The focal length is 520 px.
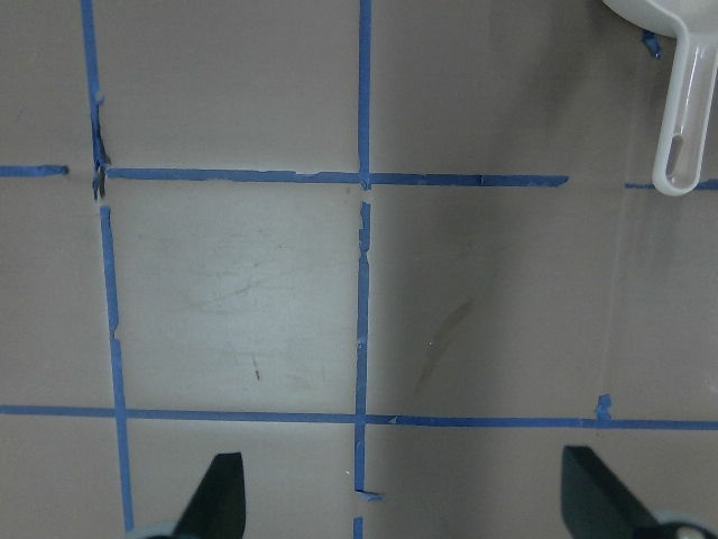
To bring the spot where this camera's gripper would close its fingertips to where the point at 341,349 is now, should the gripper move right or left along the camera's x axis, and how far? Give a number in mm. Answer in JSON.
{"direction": "left", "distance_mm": 32}

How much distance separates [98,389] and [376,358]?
10.98 inches

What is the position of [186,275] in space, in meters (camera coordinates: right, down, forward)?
(-0.166, 0.004, 0.493)

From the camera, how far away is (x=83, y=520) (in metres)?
0.549

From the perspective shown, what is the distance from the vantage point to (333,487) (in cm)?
53.8

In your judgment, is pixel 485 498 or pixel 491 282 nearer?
pixel 491 282

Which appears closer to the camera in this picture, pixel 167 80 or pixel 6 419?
pixel 167 80

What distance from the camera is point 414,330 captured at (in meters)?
0.502

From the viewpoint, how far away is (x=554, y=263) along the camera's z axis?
0.487 m

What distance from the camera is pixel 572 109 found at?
1.504ft

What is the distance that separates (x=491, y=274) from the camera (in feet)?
1.606

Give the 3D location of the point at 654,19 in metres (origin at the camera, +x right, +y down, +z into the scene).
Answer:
(0.239, -0.206, 0.423)

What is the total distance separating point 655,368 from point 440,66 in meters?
0.354

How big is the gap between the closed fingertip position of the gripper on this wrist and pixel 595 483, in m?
0.055

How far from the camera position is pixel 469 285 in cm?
49.2

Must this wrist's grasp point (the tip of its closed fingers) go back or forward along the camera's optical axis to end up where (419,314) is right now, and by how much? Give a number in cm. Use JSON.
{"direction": "forward", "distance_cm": 33.9}

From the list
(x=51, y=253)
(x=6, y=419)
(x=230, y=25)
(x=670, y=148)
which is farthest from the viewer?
(x=6, y=419)

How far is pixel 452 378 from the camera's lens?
512mm

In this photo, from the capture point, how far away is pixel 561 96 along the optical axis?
0.456m

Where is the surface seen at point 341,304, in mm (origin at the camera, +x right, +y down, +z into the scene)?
(-19, 32, 498)

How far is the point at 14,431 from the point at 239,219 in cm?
32.5

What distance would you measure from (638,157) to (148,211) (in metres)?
0.448

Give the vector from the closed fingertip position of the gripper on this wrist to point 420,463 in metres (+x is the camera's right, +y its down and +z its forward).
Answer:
(0.047, 0.138, 0.371)

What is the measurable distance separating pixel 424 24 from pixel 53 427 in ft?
1.730

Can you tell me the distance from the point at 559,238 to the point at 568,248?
13mm

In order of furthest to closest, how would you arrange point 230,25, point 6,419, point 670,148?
point 6,419 → point 230,25 → point 670,148

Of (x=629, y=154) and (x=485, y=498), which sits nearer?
(x=629, y=154)
